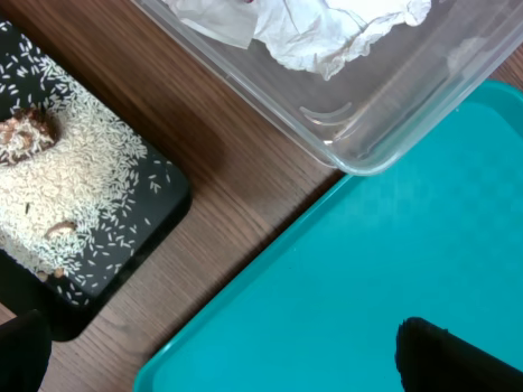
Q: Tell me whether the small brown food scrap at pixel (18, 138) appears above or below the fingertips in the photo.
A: above
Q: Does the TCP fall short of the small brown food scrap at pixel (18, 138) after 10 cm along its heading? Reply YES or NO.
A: YES
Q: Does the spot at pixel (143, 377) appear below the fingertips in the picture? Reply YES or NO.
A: YES
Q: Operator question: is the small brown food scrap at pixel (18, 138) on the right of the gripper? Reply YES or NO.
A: NO
